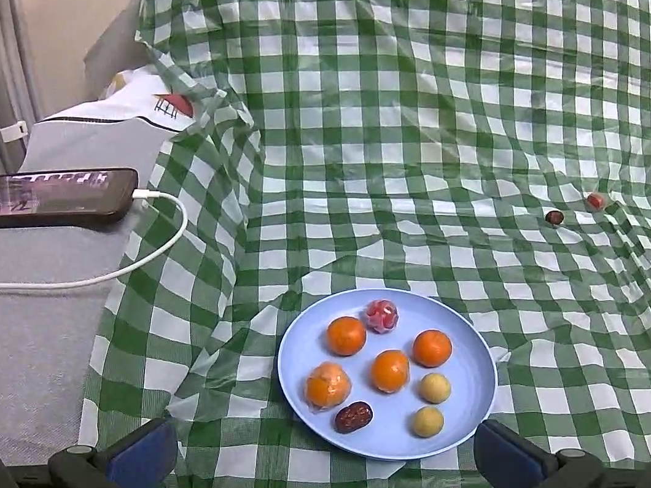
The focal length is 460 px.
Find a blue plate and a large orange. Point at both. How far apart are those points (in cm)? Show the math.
Blue plate: at (470, 369), depth ≈ 42.5 cm
Large orange: at (347, 333), depth ≈ 42.7 cm
Offset across the image ≈ 12.5 cm
Depth offset = 42.7 − 42.5 = 0.2 cm
Straight-line distance = √(offset across the image² + depth offset²) = √(12.5² + 0.2²) = 12.5 cm
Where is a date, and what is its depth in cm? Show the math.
Position in the image: (354, 416)
Opposite edges: (334, 425), (371, 409)
Span in pixels = √((371 − 334)² + (425 − 409)²) = 40 px
Actual span ≈ 3.4 cm
Depth = focal length × actual span / span in pixels = 460 × 3.4 / 40 = 39.1 cm
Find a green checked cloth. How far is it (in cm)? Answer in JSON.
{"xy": [401, 89], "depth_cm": 64.7}
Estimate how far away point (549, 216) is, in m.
0.622
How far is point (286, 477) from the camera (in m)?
0.341
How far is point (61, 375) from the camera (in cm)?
23.9
